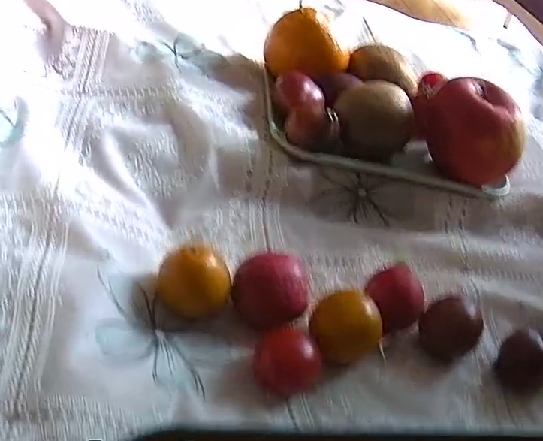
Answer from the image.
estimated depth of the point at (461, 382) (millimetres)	297
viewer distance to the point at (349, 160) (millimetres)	377
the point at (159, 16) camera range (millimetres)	473
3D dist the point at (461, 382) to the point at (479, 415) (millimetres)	22
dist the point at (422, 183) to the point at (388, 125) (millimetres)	48
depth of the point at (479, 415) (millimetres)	282
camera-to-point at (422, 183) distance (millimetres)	394
